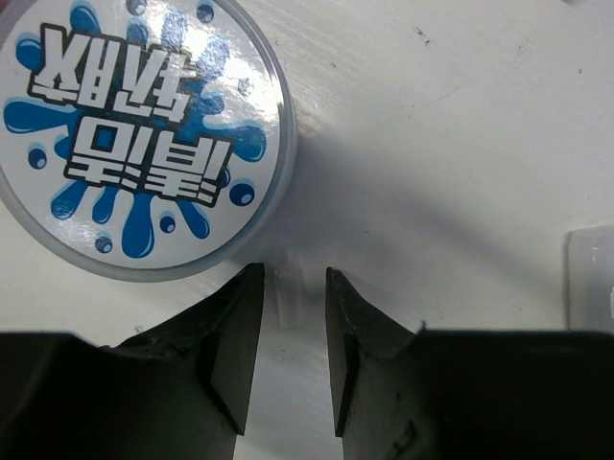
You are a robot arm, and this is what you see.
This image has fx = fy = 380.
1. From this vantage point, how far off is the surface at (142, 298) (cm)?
15.2 centimeters
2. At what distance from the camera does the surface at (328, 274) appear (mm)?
131 millimeters
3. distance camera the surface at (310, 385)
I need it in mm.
160 millimeters
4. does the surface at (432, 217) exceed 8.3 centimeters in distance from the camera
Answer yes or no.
yes
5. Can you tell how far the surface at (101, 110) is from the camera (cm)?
7.4 centimeters
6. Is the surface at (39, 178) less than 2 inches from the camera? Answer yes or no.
no
